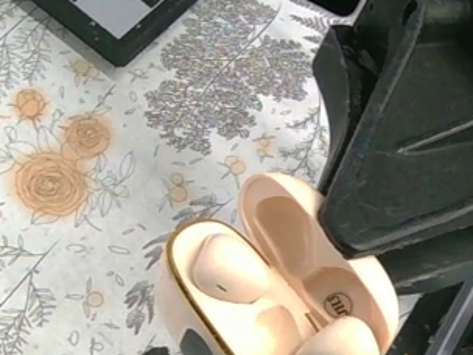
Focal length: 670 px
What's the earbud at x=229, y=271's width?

0.7 in

